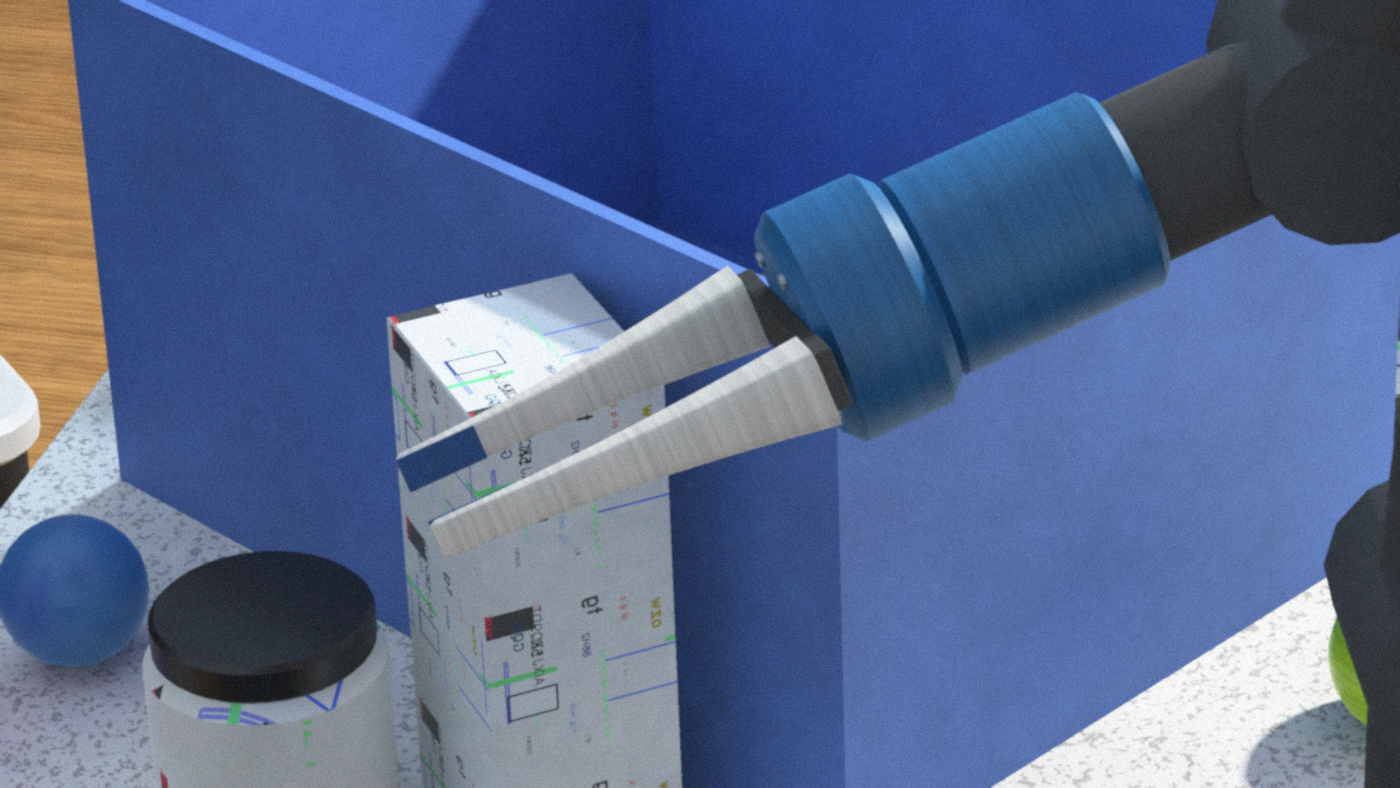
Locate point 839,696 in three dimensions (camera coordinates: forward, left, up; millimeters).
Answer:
(1632, -47, -102)

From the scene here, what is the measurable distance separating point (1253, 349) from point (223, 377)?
39.3cm

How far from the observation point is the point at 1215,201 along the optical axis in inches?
56.32

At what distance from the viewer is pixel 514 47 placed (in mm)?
1988

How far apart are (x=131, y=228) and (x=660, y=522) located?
0.325 m

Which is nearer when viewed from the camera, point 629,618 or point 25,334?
point 629,618

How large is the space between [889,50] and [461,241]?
0.308m

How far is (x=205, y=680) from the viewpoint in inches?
64.05

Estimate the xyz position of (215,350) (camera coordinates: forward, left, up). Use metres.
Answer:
(1.832, 0.184, 0.017)

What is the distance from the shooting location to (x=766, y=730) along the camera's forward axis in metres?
1.670

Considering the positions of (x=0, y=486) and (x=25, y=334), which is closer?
(x=0, y=486)

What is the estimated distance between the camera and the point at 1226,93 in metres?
1.431

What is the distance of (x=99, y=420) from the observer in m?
1.960

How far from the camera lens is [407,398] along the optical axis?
1.626 metres

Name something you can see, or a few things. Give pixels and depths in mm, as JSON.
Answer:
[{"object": "ball", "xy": [73, 590], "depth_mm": 1766}]

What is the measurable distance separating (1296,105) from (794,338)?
0.538 feet

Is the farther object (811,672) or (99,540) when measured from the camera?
(99,540)

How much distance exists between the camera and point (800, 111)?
1993mm
